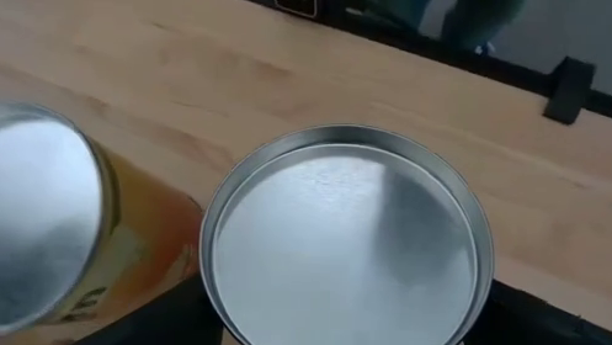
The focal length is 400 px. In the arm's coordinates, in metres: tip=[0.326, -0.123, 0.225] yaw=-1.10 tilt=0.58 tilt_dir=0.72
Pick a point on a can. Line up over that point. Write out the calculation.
Can: at (347, 247)
Where the gripper would land: (350, 290)
Error right in the image ≈ 0.001 m
Error up in the image ≈ 0.010 m
Image right, in the arm's axes = (cos(yaw), sin(yaw)) = (cos(-1.10), sin(-1.10)) = (0.454, -0.891)
Image up, in the arm's axes = (-sin(yaw), cos(yaw)) = (0.891, 0.454)
Move = error right · image right + error up · image up = 0.001 · (0.454, -0.891) + 0.010 · (0.891, 0.454) = (0.009, 0.004) m
Goal = tip + move = (0.326, -0.123) + (0.009, 0.004) = (0.335, -0.119) m
Length of the move = √(0.009² + 0.004²) = 0.010 m
Lined up already (within 0.02 m)? 0.010 < 0.02, so yes
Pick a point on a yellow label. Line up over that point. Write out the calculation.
Yellow label: at (122, 249)
Where the gripper would land: (350, 290)
Error right in the image ≈ -0.074 m
Error up in the image ≈ 0.014 m
Image right, in the arm's axes = (cos(yaw), sin(yaw)) = (cos(-1.10), sin(-1.10)) = (0.454, -0.891)
Image up, in the arm's axes = (-sin(yaw), cos(yaw)) = (0.891, 0.454)
Move = error right · image right + error up · image up = -0.074 · (0.454, -0.891) + 0.014 · (0.891, 0.454) = (-0.021, 0.072) m
Goal = tip + move = (0.326, -0.123) + (-0.021, 0.072) = (0.305, -0.051) m
Length of the move = √((-0.021)² + 0.072²) = 0.075 m
Lined up already (within 0.02 m)? 0.075 ≥ 0.02, so no
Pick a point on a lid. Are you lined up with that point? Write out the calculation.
Lid: at (8, 180)
Where the gripper would land: (350, 290)
Error right in the image ≈ -0.107 m
Error up in the image ≈ 0.035 m
Image right, in the arm's axes = (cos(yaw), sin(yaw)) = (cos(-1.10), sin(-1.10)) = (0.454, -0.891)
Image up, in the arm's axes = (-sin(yaw), cos(yaw)) = (0.891, 0.454)
Move = error right · image right + error up · image up = -0.107 · (0.454, -0.891) + 0.035 · (0.891, 0.454) = (-0.017, 0.111) m
Goal = tip + move = (0.326, -0.123) + (-0.017, 0.111) = (0.309, -0.012) m
Length of the move = √((-0.017)² + 0.111²) = 0.112 m
Lined up (within 0.02 m)? 0.112 ≥ 0.02, so no
